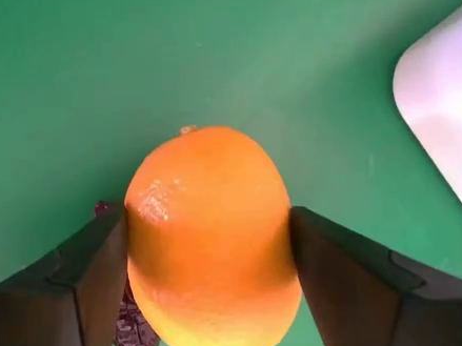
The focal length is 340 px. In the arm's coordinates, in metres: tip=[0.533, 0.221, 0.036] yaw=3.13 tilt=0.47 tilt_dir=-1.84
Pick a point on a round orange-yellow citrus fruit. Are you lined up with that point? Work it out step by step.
Round orange-yellow citrus fruit: pixel (213, 237)
Where the gripper would land: (214, 221)
Gap right in the image ≈ -0.004 m
Gap up in the image ≈ -0.003 m
Image right, in the arm's axes = (cos(yaw), sin(yaw)) = (cos(3.13), sin(3.13)) = (-1.000, 0.012)
Image up, in the arm's axes = (-sin(yaw), cos(yaw)) = (-0.012, -1.000)
Move = gap right × image right + gap up × image up = -0.004 × (-1.000, 0.012) + (-0.003) × (-0.012, -1.000) = (0.004, 0.003) m
New position = tip + move = (0.533, 0.221) + (0.004, 0.003) = (0.537, 0.224) m
Distance to move = √(0.004² + 0.003²) = 0.005 m
Lined up (within 0.02 m)? 0.005 < 0.02, so yes
